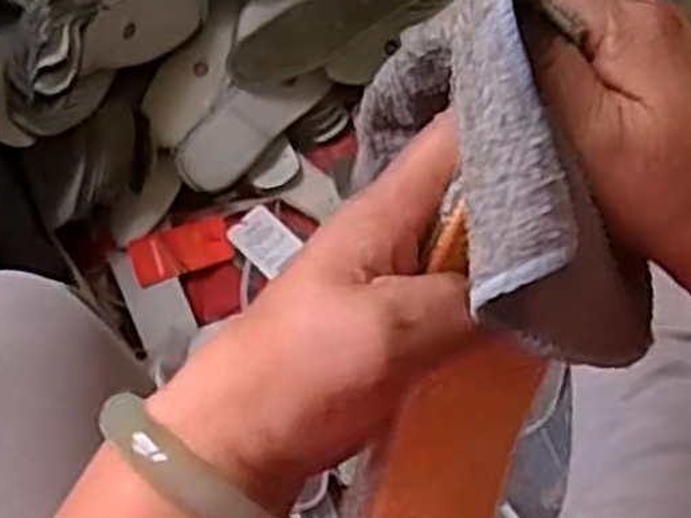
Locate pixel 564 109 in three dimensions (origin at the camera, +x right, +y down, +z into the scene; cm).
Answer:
(6.0, -4.1, 25.9)

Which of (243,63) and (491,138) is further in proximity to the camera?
(243,63)

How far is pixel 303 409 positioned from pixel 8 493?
18.0cm

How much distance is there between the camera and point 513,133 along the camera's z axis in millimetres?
239

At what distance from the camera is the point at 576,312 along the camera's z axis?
0.273 metres

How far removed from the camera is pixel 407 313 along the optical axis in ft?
0.854

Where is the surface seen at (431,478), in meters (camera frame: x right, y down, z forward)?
(0.028, 0.070, 0.310)

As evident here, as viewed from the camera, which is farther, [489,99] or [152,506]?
[152,506]

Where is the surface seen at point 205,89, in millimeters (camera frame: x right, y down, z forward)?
(-134, -164, 915)

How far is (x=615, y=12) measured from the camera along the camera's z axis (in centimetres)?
26.7

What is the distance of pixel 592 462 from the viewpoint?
0.557 meters

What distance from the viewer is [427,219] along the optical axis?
0.275 metres

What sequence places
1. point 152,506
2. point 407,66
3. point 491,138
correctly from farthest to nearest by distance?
point 407,66, point 152,506, point 491,138

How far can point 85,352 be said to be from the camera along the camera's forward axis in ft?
1.384

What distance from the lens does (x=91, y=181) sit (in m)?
0.860

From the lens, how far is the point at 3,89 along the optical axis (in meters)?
0.814

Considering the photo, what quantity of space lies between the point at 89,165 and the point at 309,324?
2.151ft

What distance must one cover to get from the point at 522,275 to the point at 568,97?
54 mm

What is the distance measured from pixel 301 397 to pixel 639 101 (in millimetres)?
122

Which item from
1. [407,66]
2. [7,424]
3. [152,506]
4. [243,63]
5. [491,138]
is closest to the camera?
[491,138]

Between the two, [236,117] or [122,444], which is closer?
[122,444]

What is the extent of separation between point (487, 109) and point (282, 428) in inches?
4.07
